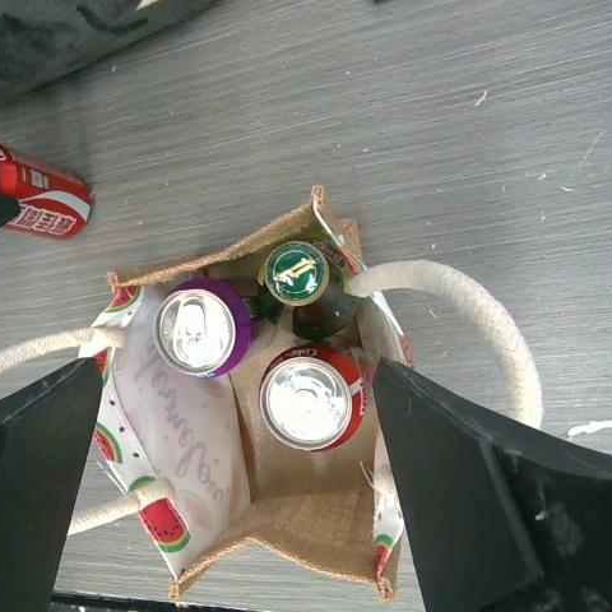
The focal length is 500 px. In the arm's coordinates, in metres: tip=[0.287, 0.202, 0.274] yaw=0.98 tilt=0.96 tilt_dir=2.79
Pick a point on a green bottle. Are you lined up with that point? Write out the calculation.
Green bottle: at (305, 298)
Going straight down, the gripper lands at: (325, 351)
Error right in the image ~ 0.005 m (as if seen from straight overhead; perspective puts the point's pixel left of the landing spot)
Error up in the image ~ 0.026 m
Image right, in the arm's axes = (cos(yaw), sin(yaw)) = (cos(0.98), sin(0.98)) = (0.557, 0.830)
Image up, in the arm's axes = (-sin(yaw), cos(yaw)) = (-0.830, 0.557)
Move = error right * image right + error up * image up = 0.005 * (0.557, 0.830) + 0.026 * (-0.830, 0.557) = (-0.019, 0.019) m
New position = tip + move = (0.287, 0.202) + (-0.019, 0.019) = (0.268, 0.221) m
Distance to move = sqrt((-0.019)**2 + 0.019**2) = 0.027 m
Lined up (within 0.02 m)? 0.027 >= 0.02, so no
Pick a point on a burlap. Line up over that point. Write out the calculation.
Burlap: at (310, 513)
Going straight down, the gripper lands at: (325, 351)
Error right in the image ~ -0.015 m
Error up in the image ~ -0.103 m
Image right, in the arm's axes = (cos(yaw), sin(yaw)) = (cos(0.98), sin(0.98)) = (0.557, 0.830)
Image up, in the arm's axes = (-sin(yaw), cos(yaw)) = (-0.830, 0.557)
Move = error right * image right + error up * image up = -0.015 * (0.557, 0.830) + (-0.103) * (-0.830, 0.557) = (0.077, -0.070) m
New position = tip + move = (0.287, 0.202) + (0.077, -0.070) = (0.364, 0.132) m
Distance to move = sqrt(0.077**2 + (-0.070)**2) = 0.104 m
Already lined up (within 0.02 m)? 0.104 >= 0.02, so no
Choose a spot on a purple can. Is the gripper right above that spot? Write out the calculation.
Purple can: at (203, 324)
Going straight down, the gripper lands at: (325, 351)
Error right in the image ~ -0.074 m
Error up in the image ~ 0.017 m
Image right, in the arm's axes = (cos(yaw), sin(yaw)) = (cos(0.98), sin(0.98)) = (0.557, 0.830)
Image up, in the arm's axes = (-sin(yaw), cos(yaw)) = (-0.830, 0.557)
Move = error right * image right + error up * image up = -0.074 * (0.557, 0.830) + 0.017 * (-0.830, 0.557) = (-0.055, -0.052) m
New position = tip + move = (0.287, 0.202) + (-0.055, -0.052) = (0.232, 0.150) m
Distance to move = sqrt((-0.055)**2 + (-0.052)**2) = 0.076 m
Lined up (within 0.02 m)? 0.076 >= 0.02, so no
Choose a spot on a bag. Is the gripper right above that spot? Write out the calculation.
Bag: at (196, 464)
Going straight down, the gripper lands at: (325, 351)
Error right in the image ~ -0.097 m
Error up in the image ~ -0.080 m
Image right, in the arm's axes = (cos(yaw), sin(yaw)) = (cos(0.98), sin(0.98)) = (0.557, 0.830)
Image up, in the arm's axes = (-sin(yaw), cos(yaw)) = (-0.830, 0.557)
Move = error right * image right + error up * image up = -0.097 * (0.557, 0.830) + (-0.080) * (-0.830, 0.557) = (0.012, -0.125) m
New position = tip + move = (0.287, 0.202) + (0.012, -0.125) = (0.299, 0.077) m
Distance to move = sqrt(0.012**2 + (-0.125)**2) = 0.126 m
Lined up (within 0.02 m)? 0.126 >= 0.02, so no
